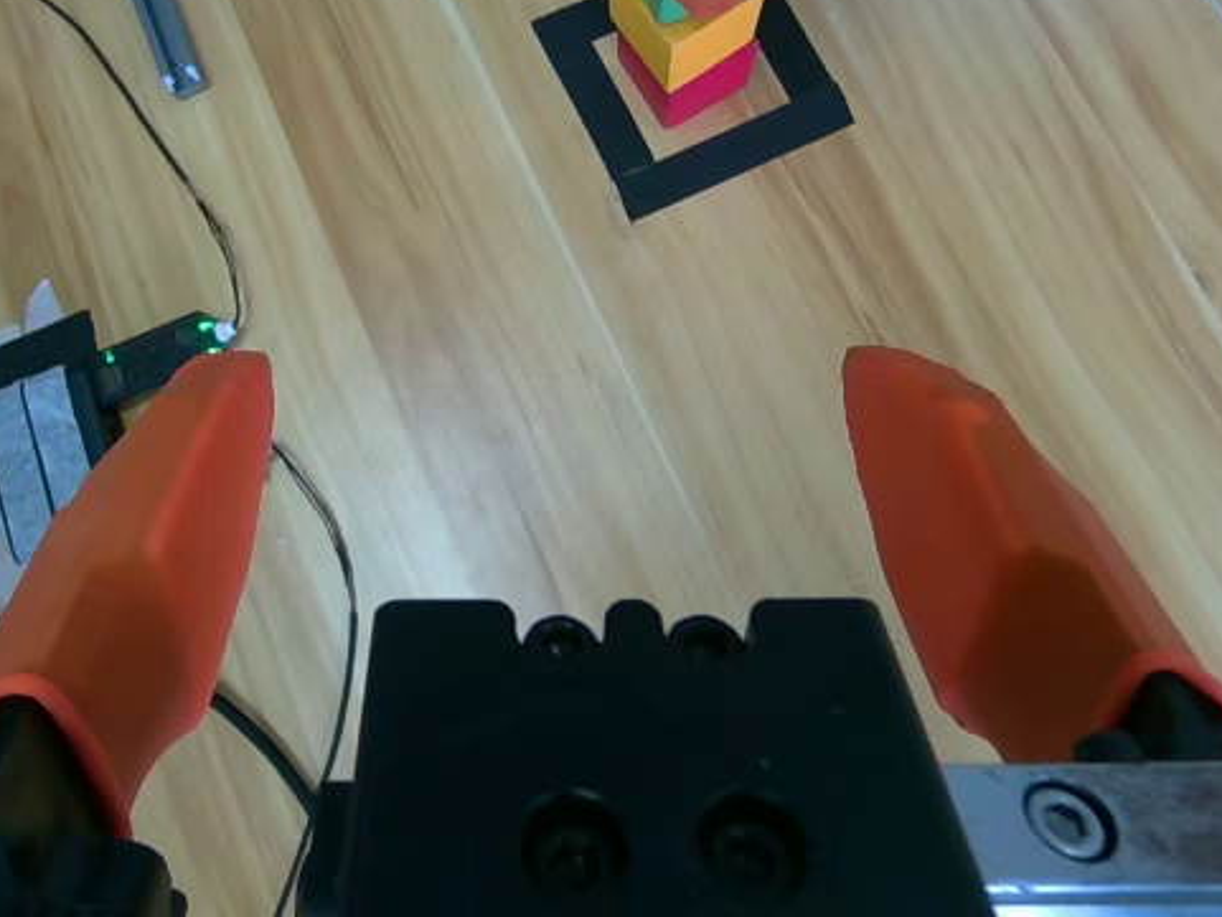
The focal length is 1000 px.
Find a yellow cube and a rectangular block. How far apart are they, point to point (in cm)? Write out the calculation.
Yellow cube: pixel (682, 52), depth ≈ 35.8 cm
Rectangular block: pixel (677, 105), depth ≈ 40.2 cm
Difference in the image plane ≈ 1.1 cm
Depth difference = 40.2 − 35.8 = 4.4 cm
Total distance = √(difference in the image plane² + depth difference²) = √(1.1² + 4.4²) = 4.5 cm
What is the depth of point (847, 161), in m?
0.410
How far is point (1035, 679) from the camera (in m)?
0.101
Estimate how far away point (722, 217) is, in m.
0.411
